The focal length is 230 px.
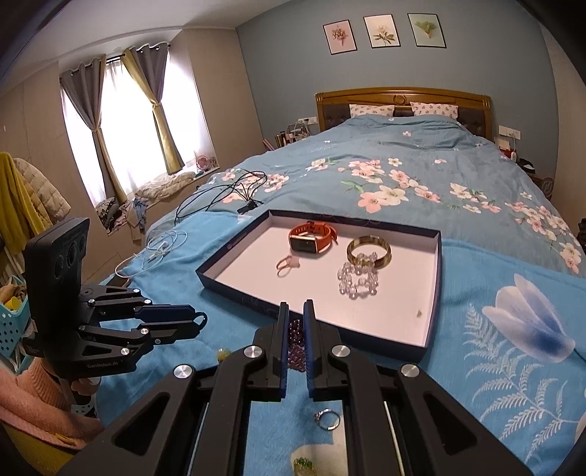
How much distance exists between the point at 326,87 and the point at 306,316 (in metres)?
2.578

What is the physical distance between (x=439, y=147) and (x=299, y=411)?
5.103 feet

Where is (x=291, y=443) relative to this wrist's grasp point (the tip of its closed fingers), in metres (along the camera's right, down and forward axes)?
(-0.003, 0.116, 0.003)

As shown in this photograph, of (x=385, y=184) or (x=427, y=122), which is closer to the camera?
(x=385, y=184)

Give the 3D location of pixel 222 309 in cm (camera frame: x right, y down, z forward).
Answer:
(-9.2, 7.2, 27.2)

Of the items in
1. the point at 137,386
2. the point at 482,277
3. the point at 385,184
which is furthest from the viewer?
the point at 385,184

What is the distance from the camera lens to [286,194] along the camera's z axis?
0.657m

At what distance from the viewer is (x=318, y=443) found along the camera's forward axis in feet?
0.424

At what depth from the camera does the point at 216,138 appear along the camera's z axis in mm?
2231

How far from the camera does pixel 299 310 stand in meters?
0.248

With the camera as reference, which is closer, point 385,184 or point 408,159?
point 385,184

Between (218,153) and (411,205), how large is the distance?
2.393m

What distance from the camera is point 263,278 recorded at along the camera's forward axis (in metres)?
0.304

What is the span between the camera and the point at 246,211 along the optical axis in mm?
757

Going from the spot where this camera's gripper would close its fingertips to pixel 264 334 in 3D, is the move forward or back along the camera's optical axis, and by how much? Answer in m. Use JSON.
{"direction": "back", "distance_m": 0.034}

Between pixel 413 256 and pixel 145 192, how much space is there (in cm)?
236.6

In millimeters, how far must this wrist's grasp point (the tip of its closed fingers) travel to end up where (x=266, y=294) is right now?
155

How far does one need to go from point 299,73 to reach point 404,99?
120.7 cm

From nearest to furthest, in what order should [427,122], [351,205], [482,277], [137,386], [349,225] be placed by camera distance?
1. [137,386]
2. [482,277]
3. [349,225]
4. [351,205]
5. [427,122]

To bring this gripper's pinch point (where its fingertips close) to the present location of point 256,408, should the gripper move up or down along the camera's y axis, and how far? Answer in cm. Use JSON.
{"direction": "down", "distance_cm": 10.1}

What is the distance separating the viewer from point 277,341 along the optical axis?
0.086 meters

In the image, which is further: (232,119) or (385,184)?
(232,119)

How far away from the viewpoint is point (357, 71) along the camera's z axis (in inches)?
63.91

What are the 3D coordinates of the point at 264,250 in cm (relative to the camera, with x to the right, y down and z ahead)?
(-4.8, -0.5, 36.0)

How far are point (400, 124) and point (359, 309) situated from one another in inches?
71.51

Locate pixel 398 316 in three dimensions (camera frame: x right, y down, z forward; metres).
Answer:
(0.110, 0.066, 0.212)

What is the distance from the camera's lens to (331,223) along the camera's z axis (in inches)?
13.93
